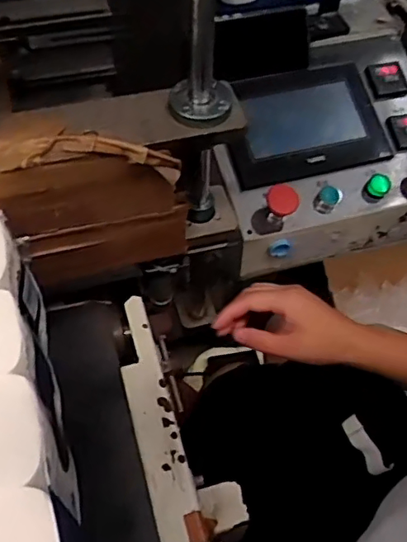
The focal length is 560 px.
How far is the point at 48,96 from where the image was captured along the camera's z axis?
687 millimetres

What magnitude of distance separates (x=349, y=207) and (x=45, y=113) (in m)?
0.416

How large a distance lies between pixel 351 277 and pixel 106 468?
39.72 inches

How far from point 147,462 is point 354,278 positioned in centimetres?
98.9

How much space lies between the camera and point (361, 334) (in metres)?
0.515

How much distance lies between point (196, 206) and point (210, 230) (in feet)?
0.095

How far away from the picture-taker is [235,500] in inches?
19.03

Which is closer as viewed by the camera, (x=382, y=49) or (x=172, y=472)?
(x=172, y=472)

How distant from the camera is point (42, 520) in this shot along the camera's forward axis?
0.322m

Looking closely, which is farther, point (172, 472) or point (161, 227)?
point (161, 227)

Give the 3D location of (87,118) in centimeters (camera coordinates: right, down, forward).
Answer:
(-9.5, -12.5, 47.4)

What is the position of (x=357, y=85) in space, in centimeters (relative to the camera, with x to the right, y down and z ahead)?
(21.2, -25.4, 78.2)

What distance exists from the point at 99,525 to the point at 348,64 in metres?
0.679

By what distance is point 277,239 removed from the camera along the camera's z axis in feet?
2.288

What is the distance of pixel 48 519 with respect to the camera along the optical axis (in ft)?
1.060

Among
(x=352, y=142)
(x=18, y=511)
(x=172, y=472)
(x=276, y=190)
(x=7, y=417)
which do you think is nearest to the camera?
(x=18, y=511)

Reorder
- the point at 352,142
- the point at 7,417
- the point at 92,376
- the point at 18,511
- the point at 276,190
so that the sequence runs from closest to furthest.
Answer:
the point at 18,511 → the point at 7,417 → the point at 92,376 → the point at 276,190 → the point at 352,142

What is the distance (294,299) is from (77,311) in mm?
219

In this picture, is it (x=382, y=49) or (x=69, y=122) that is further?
(x=382, y=49)

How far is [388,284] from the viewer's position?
1327 mm

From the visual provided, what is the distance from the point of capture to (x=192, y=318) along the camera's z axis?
29.79 inches

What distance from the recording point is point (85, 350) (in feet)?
1.737

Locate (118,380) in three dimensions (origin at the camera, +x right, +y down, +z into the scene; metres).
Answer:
(-0.077, 0.100, 0.510)
